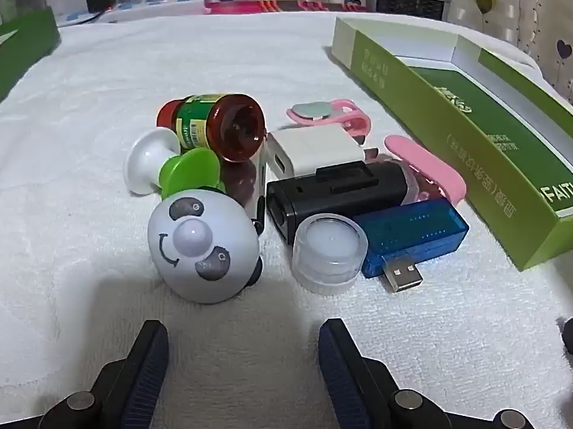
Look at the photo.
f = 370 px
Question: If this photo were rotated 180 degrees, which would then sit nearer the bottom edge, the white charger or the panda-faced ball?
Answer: The white charger

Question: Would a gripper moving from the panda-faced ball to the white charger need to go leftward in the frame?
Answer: No

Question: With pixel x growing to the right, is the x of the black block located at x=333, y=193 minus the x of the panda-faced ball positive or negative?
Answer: Positive

